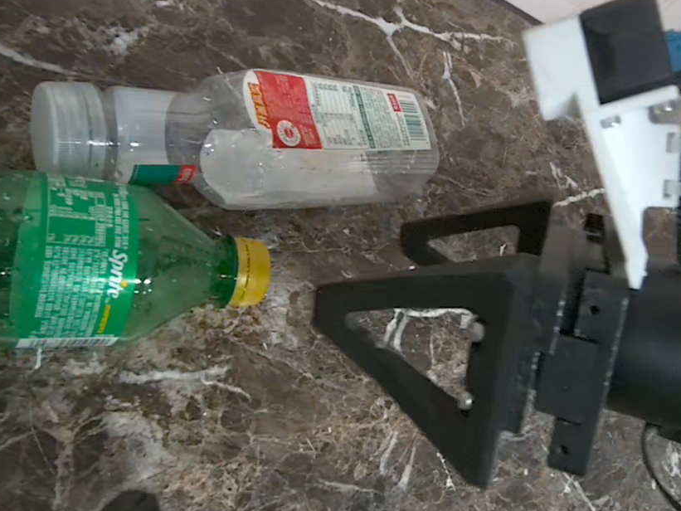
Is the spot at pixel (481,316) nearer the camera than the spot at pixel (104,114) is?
yep

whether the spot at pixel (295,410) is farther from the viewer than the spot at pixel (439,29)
nope

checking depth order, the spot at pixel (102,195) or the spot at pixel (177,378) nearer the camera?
the spot at pixel (102,195)

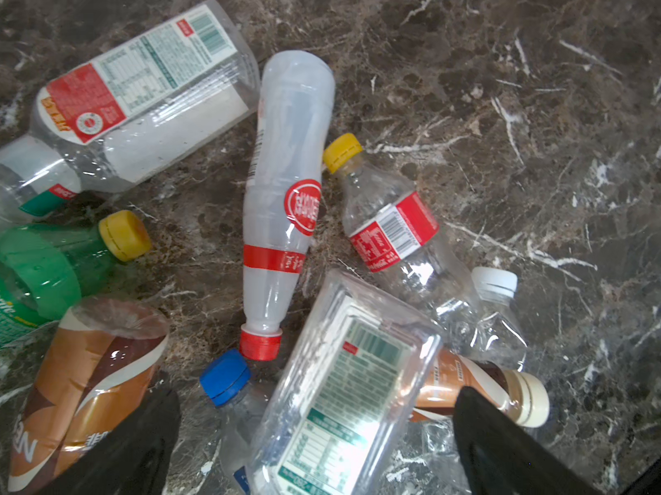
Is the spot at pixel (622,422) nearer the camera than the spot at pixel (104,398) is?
nope

